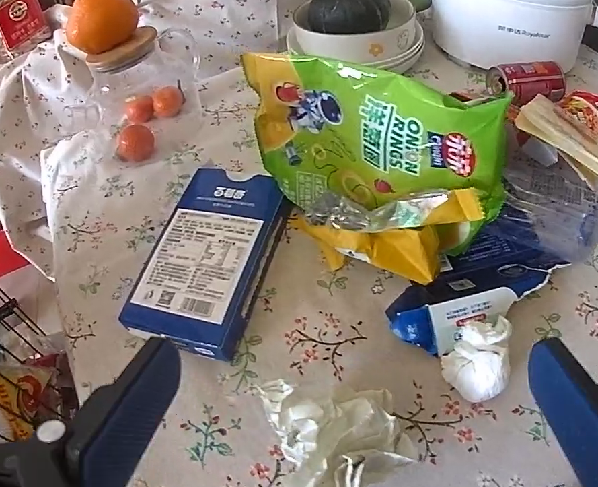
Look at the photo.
What's the distance from my viewpoint to the spot at (x=563, y=403)?
A. 4.5cm
B. 7.9cm
B.

Measure the spot at (x=471, y=423) to the spot at (x=563, y=403), straight line.
A. 17.1cm
B. 9.7cm
A.

what depth is the spot at (x=12, y=82) at
A. 94.7cm
B. 48.4cm
B.

how much behind the spot at (x=471, y=423) is the spot at (x=120, y=149)
A. 20.3cm
B. 28.5cm
A.

What is the depth value of the spot at (x=6, y=195)?
A. 56.9cm
B. 97.9cm
A.

From the spot at (x=6, y=195), how far is the spot at (x=12, y=82)?
A. 26.8cm
B. 18.8cm
B.

